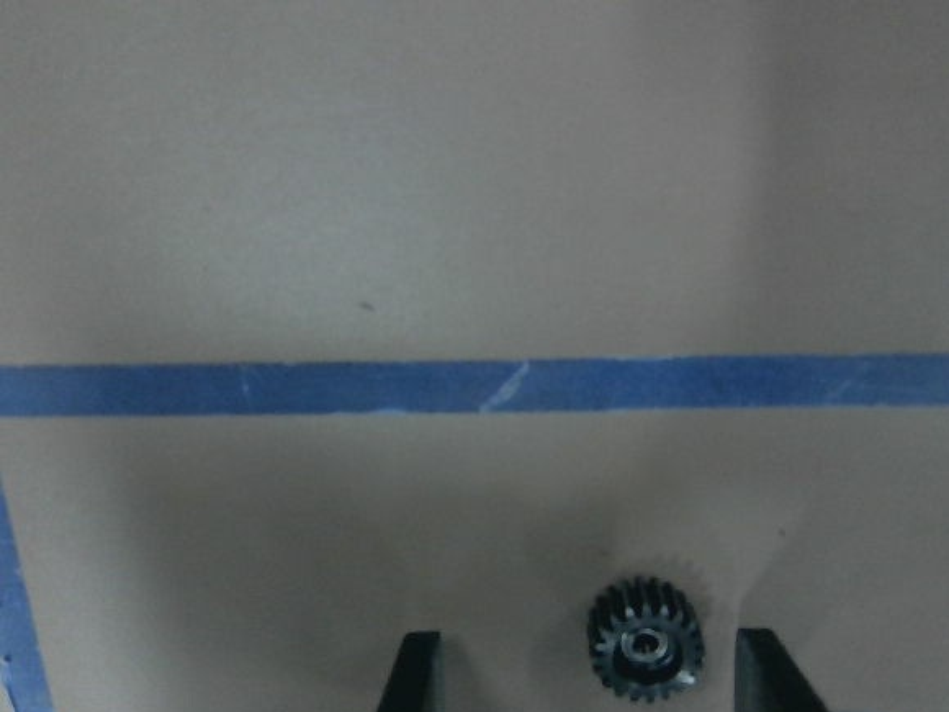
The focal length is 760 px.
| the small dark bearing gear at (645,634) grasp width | 22 mm |
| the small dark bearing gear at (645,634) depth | 147 mm |
